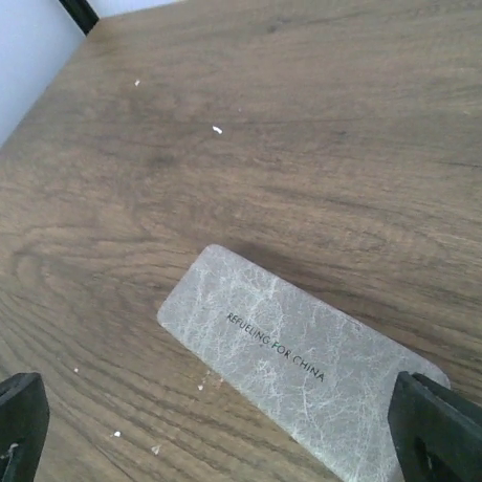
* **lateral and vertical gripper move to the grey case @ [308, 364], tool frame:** Right: 4.6 cm / down: 6.8 cm.
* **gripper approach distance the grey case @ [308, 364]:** 9.2 cm.
